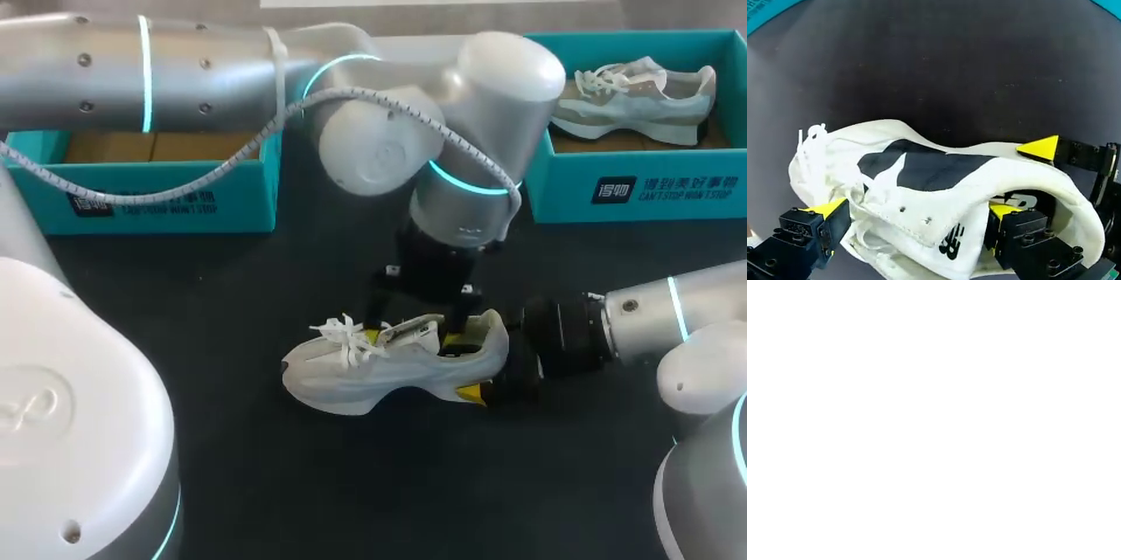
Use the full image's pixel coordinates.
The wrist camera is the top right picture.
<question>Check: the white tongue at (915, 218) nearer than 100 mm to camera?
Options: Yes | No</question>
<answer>Yes</answer>
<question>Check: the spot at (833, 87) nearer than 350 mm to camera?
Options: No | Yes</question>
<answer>Yes</answer>
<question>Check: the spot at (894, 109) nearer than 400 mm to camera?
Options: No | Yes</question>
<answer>Yes</answer>
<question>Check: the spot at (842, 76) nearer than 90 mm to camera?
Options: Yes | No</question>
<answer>No</answer>
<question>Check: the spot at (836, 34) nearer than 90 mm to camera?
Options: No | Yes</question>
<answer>No</answer>
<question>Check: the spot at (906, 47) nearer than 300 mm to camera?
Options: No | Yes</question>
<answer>Yes</answer>
